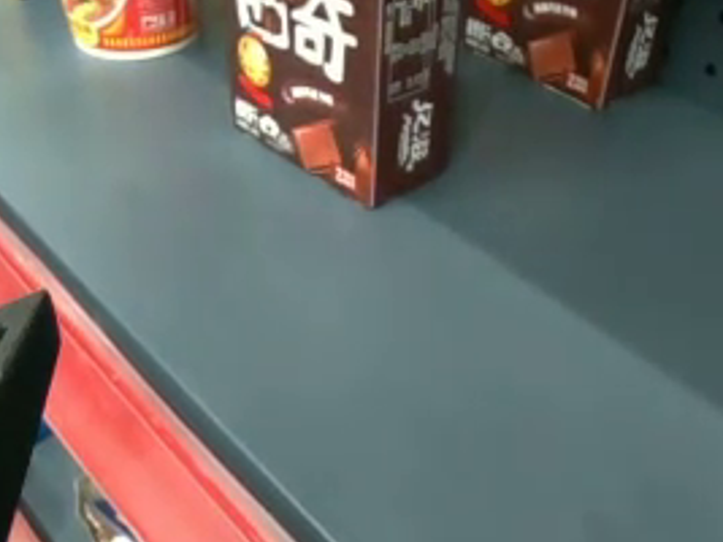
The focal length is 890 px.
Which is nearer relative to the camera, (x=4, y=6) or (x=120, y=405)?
(x=120, y=405)

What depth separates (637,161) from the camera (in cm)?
38.2

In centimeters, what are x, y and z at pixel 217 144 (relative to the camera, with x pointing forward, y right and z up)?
(38.6, -6.1, 5.3)

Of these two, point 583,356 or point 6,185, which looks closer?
point 583,356

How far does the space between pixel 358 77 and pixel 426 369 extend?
108 mm

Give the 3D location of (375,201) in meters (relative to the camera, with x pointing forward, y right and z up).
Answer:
(0.348, 0.006, 0.026)

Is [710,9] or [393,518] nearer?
[393,518]

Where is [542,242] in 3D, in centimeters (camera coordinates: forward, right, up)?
(33.7, 6.8, 1.0)

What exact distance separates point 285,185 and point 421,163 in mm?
55

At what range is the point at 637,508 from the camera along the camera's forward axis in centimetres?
24.4

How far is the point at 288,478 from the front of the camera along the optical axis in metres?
0.251

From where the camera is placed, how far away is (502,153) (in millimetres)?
384

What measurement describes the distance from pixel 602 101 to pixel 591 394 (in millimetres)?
179

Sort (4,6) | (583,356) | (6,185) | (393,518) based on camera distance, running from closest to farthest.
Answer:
1. (393,518)
2. (583,356)
3. (6,185)
4. (4,6)

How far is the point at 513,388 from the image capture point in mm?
279

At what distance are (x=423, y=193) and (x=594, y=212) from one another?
0.066 metres

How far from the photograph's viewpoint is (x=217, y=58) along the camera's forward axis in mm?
446

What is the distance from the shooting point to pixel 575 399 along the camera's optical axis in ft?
0.904

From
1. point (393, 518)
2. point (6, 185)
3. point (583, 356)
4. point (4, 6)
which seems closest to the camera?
point (393, 518)

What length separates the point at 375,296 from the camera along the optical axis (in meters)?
0.312

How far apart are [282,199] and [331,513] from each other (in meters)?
0.151

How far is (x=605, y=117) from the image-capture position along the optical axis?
1.340 ft

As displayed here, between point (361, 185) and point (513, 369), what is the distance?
0.102m
